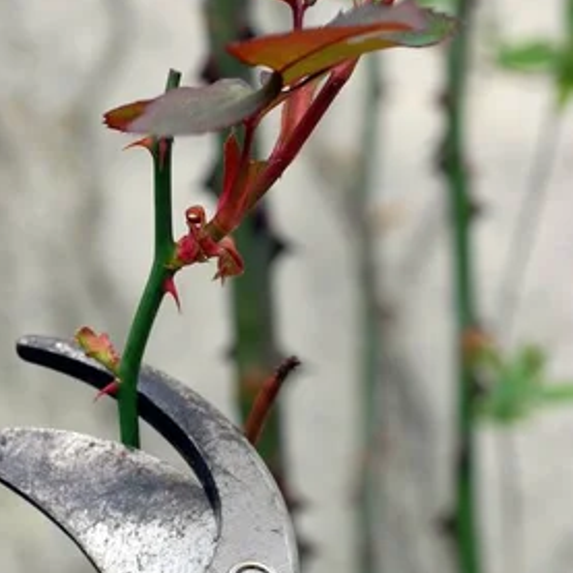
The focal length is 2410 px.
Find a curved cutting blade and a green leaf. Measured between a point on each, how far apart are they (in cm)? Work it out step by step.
Curved cutting blade: at (110, 516), depth ≈ 43.8 cm
Green leaf: at (344, 38), depth ≈ 34.0 cm
Gap across the image ≈ 8.5 cm
Depth gap = 43.8 − 34.0 = 9.8 cm
Distance = √(gap across the image² + depth gap²) = √(8.5² + 9.8²) = 13.0 cm
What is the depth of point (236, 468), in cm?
44.3
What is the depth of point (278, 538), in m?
0.443
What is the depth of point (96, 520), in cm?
43.7
